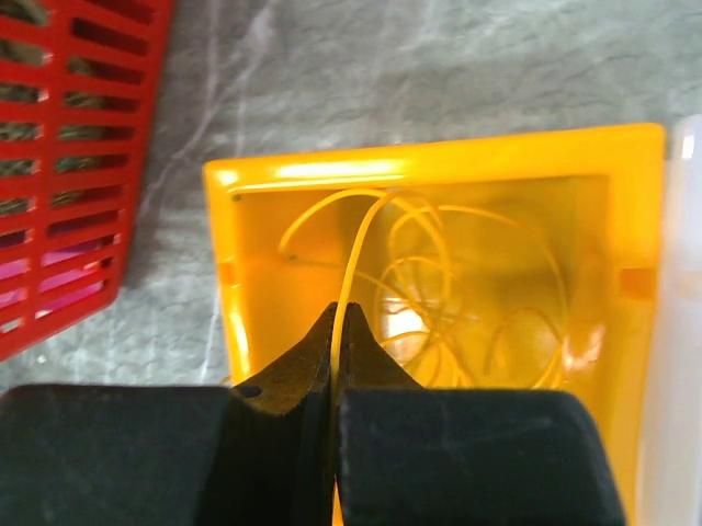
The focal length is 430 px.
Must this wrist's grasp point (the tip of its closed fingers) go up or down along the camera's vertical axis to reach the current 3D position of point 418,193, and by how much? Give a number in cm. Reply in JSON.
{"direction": "up", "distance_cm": 4.6}

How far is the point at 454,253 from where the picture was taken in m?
0.184

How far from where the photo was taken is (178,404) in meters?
0.033

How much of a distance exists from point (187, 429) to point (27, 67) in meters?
0.178

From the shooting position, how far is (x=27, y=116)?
159mm

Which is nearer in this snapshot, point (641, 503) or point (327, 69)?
point (641, 503)

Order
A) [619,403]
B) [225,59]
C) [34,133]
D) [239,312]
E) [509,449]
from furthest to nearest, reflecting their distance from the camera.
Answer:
1. [225,59]
2. [34,133]
3. [239,312]
4. [619,403]
5. [509,449]

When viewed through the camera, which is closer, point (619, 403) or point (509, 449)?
point (509, 449)

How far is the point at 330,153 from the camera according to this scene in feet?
0.377

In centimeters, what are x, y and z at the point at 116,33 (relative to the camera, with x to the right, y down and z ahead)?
(-10.4, -9.7, 18.2)

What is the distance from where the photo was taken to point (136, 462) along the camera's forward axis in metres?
0.030

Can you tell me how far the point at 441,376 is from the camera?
19.6 cm

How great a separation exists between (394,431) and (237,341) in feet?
0.380

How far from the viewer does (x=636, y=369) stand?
10.0 centimetres

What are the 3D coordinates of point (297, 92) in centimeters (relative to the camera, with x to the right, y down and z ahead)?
(-2.9, -7.8, 19.9)

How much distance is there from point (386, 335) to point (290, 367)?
11.8 centimetres

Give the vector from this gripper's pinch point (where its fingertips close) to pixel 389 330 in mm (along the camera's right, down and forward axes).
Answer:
(20, 14, 53)

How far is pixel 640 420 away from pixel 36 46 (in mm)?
223

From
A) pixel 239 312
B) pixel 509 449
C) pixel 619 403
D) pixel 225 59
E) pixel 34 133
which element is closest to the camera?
pixel 509 449

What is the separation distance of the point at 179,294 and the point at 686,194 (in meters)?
0.240

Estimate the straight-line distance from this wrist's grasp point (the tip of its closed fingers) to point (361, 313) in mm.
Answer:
18

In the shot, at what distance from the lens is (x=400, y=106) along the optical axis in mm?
184

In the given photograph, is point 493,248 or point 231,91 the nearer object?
point 493,248

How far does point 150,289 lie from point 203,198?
71 mm

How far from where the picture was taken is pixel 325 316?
129 mm

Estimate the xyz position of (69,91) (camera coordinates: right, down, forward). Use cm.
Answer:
(-11.7, -6.8, 17.2)

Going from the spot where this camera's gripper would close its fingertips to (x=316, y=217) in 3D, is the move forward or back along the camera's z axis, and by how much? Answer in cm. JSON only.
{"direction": "forward", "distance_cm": 2.4}
